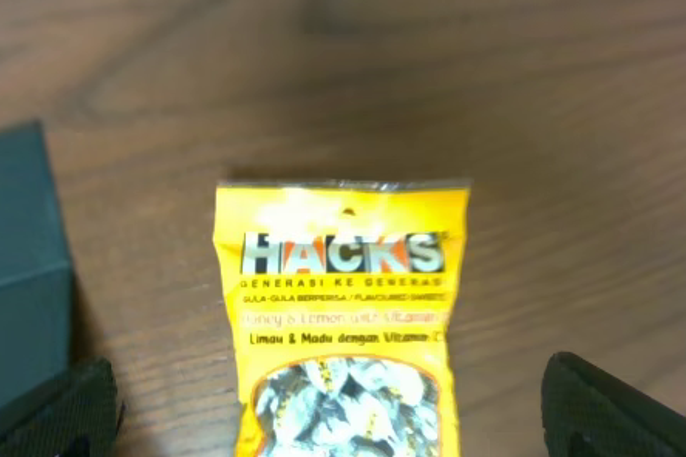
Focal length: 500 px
By how much should the gripper move forward to bring its tips level with the yellow packet at 342,250? In cm, please. Reply in plain English.
=> About 12.2 cm.
Verify: TCP axis passes within 2.1 cm of the yellow packet at 342,250. Write 1 for yes and 0 for no.
=> 0
